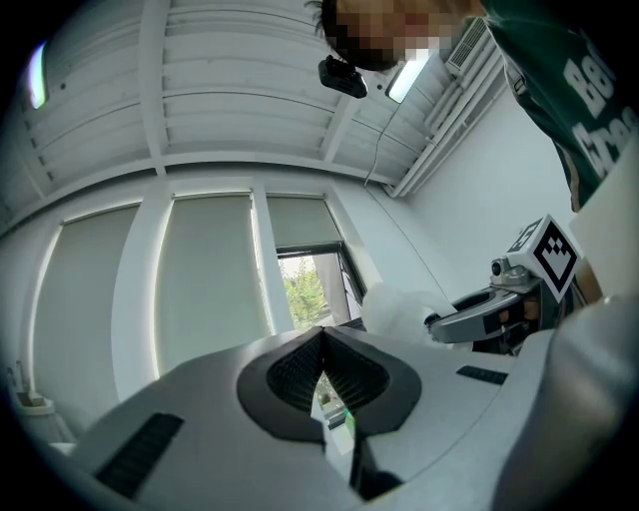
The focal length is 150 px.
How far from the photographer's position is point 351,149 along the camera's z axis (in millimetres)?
1585

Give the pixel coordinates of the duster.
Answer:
(401, 310)

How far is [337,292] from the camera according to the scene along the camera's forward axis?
1580 mm

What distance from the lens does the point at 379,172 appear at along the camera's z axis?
77.49 inches

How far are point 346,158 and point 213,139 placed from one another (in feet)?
4.872

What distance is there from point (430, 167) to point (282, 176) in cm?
222.1

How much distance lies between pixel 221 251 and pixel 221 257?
0.059m

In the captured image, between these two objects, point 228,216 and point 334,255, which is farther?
point 334,255

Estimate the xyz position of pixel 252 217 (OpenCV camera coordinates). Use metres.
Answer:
(-0.585, -0.336, 1.218)

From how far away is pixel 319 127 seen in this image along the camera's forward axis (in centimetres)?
126.3

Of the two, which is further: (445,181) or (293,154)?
(445,181)

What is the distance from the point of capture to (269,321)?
2.840 ft

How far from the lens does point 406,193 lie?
2282mm

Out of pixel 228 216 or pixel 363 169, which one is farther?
pixel 363 169

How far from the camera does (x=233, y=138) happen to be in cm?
107.4

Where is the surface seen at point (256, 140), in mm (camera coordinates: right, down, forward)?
(-613, -1119, 1178)

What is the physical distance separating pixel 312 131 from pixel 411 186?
1.682m

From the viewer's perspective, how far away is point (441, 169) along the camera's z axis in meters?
1.765
